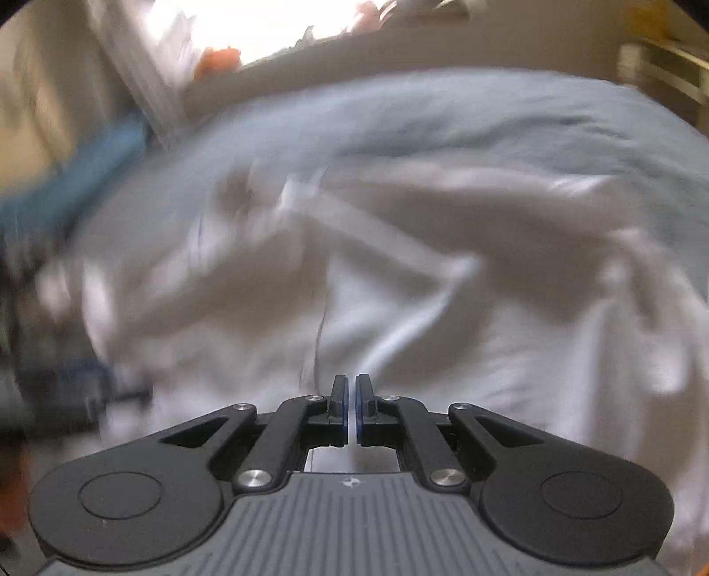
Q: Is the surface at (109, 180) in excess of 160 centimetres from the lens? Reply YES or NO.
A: NO
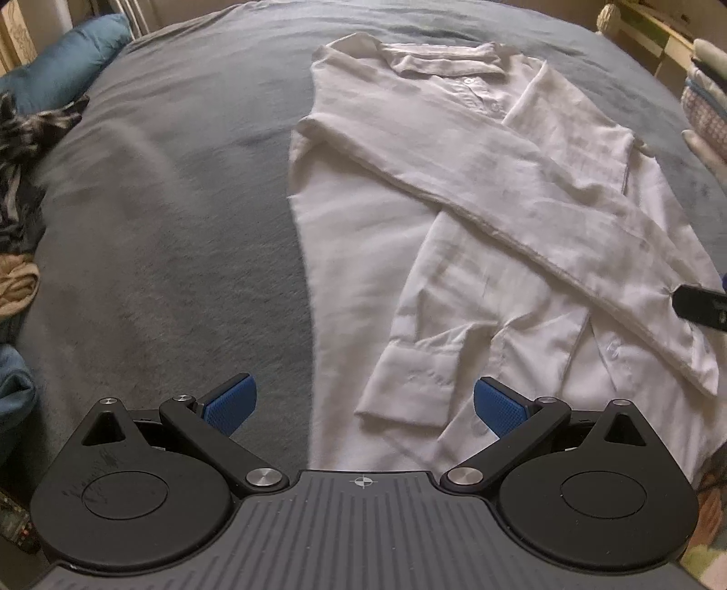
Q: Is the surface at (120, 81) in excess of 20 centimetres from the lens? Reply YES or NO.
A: YES
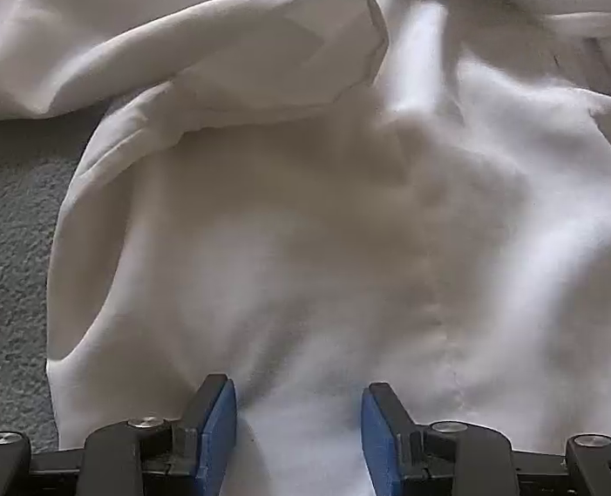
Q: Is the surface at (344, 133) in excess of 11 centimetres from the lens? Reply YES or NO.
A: YES
